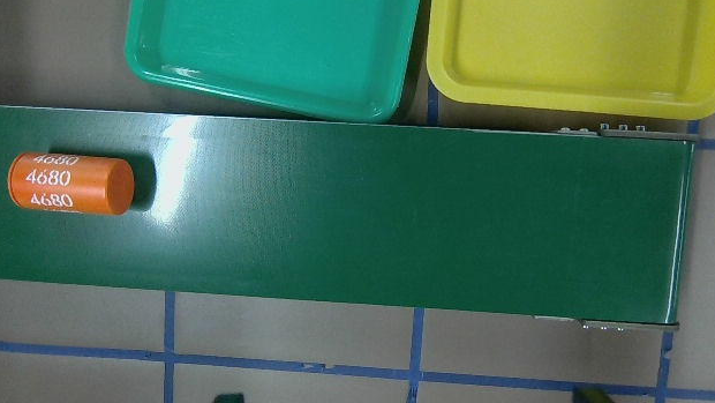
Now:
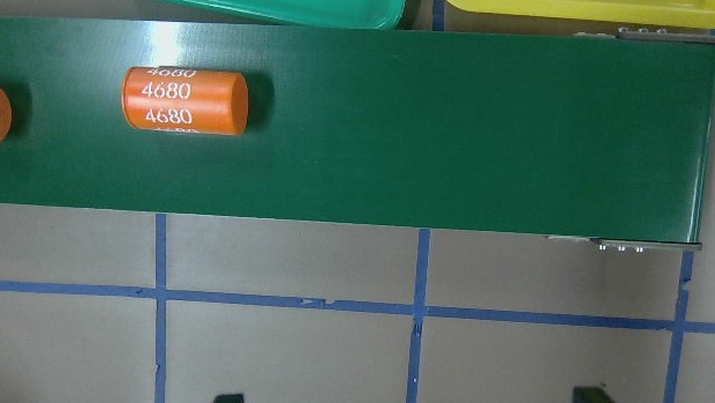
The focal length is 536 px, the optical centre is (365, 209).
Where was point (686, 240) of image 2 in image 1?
[665, 321]
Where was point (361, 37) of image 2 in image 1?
[360, 132]
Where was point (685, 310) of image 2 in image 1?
[667, 377]
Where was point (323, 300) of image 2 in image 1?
[323, 365]
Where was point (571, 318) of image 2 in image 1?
[558, 384]
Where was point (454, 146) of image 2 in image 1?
[447, 233]
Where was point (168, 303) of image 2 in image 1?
[177, 366]
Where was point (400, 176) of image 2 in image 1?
[396, 260]
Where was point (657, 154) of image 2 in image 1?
[636, 243]
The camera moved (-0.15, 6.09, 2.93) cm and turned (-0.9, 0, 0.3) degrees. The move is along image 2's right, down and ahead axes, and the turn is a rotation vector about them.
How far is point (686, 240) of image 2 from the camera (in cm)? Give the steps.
In image 1: (665, 321)
Lens distortion: small
With the camera's turn undone = (665, 321) rotated by (0.9, 0, -0.3) degrees = (665, 311)
Shift in y = 311 - 240 = 71 px
Pixels from centre = 311 - 209 = 102 px
Depth = (focal length * move down - pixels from centre * move ahead) / shift = (536 * 6.09 - 102 * 2.93) / 71 = (3264.24 - 298.86) / 71 = 2965.38 / 71 = 41.8 cm
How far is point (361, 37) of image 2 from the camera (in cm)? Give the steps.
In image 1: (360, 132)
Lens distortion: small
With the camera's turn undone = (360, 132) rotated by (0.9, 0, -0.3) degrees = (360, 123)
Shift in y = 123 - 37 = 86 px
Pixels from centre = 123 - 209 = -86 px
Depth = (focal length * move down - pixels from centre * move ahead) / shift = (536 * 6.09 - (-86) * 2.93) / 86 = (3264.24 - (-251.98)) / 86 = 3516.22 / 86 = 40.9 cm
